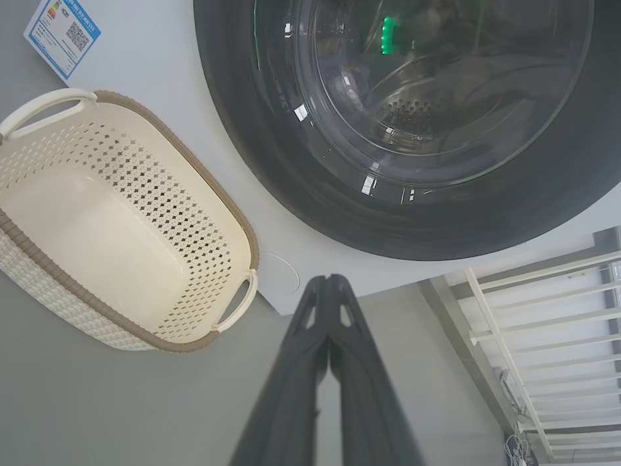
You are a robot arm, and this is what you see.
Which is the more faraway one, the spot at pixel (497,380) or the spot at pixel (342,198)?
The spot at pixel (497,380).
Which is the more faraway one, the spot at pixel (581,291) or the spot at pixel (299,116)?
The spot at pixel (581,291).
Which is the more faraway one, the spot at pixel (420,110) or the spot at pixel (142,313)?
The spot at pixel (142,313).
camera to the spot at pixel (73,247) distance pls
About 0.424 m.
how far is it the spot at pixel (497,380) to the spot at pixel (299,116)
About 2.062 m.
